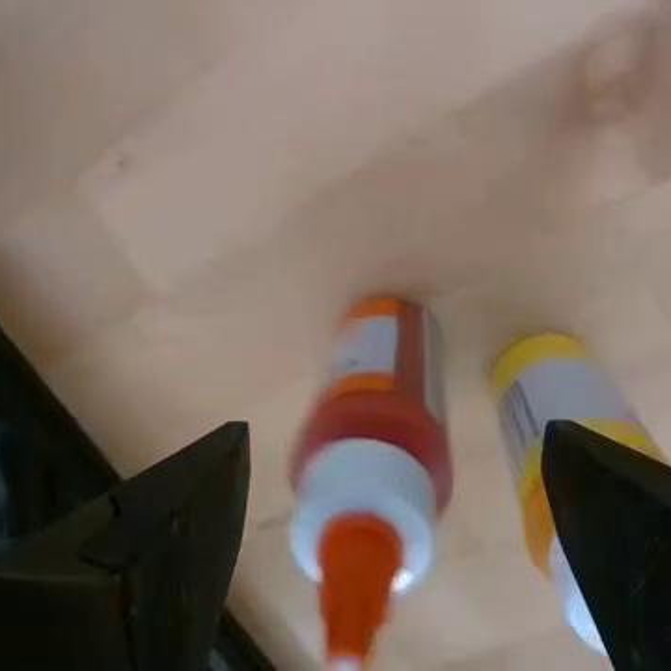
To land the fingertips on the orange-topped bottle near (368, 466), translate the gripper 0.2 centimetres left, 0.4 centimetres down and 0.0 centimetres forward.
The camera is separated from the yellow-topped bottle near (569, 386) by 15.9 centimetres.
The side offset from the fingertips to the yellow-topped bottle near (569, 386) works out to 5.5 centimetres right.
